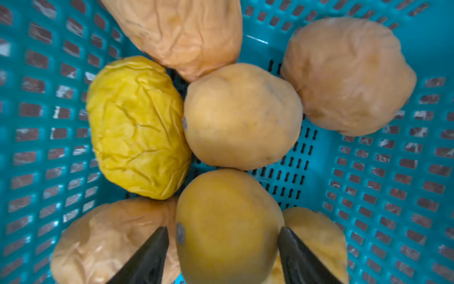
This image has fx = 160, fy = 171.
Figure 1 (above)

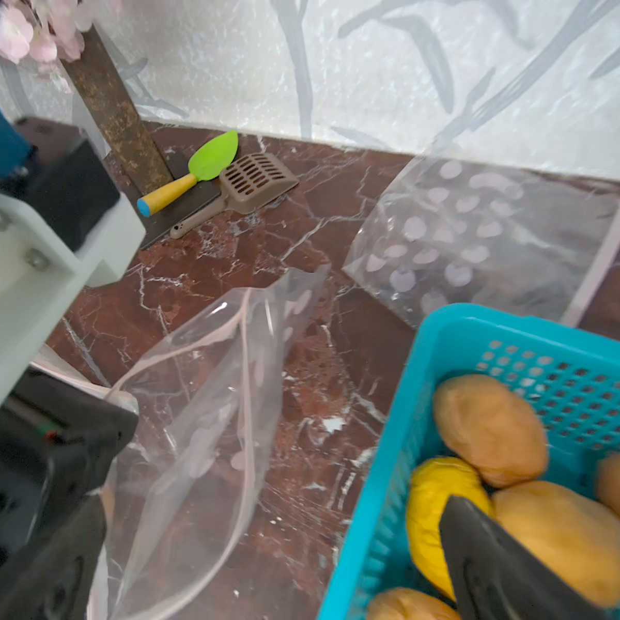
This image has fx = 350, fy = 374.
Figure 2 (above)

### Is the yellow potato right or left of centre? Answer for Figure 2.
right

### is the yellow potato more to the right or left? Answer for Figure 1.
left

